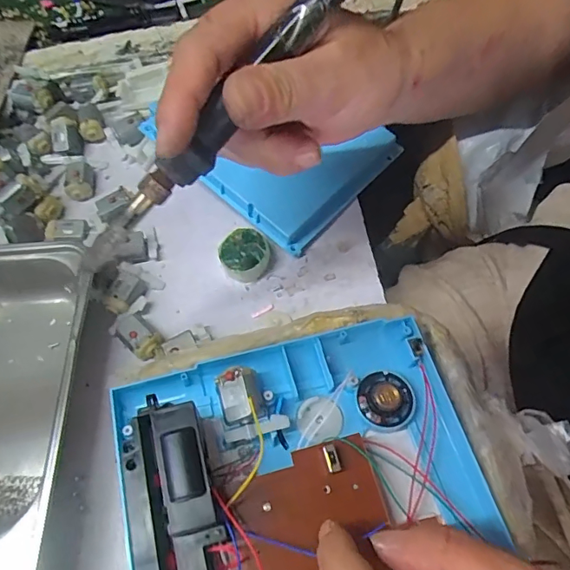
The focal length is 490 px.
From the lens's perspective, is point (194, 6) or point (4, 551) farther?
point (194, 6)

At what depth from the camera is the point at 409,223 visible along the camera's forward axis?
2.525 feet

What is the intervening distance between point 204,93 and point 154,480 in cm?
16.4

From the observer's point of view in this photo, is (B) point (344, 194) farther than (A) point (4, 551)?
Yes

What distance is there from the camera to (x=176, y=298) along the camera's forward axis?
330mm

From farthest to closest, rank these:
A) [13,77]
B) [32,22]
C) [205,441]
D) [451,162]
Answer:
[451,162]
[32,22]
[13,77]
[205,441]

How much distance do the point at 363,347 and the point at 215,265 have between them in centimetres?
12.7

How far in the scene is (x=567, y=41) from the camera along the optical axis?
1.029 ft

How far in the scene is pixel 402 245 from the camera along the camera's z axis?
76.5 centimetres

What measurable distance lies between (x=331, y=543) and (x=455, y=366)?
11.8cm

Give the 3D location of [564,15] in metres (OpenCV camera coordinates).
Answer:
(0.172, -0.166, 0.302)

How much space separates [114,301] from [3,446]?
10.6 cm

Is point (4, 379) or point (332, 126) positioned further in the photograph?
point (4, 379)

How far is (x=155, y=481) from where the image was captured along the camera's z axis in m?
0.214

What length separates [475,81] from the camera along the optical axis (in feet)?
0.961

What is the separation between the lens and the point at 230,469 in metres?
0.232

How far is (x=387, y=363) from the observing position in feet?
0.868

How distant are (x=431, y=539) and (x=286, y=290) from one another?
179 millimetres

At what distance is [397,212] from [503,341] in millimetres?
434

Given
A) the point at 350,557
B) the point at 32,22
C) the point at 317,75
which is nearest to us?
the point at 350,557

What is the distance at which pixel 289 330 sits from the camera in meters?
0.266

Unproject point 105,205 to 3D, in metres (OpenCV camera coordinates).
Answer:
(-0.130, -0.058, 0.352)

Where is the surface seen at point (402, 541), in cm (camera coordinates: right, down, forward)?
(4.4, 9.7, 18.2)
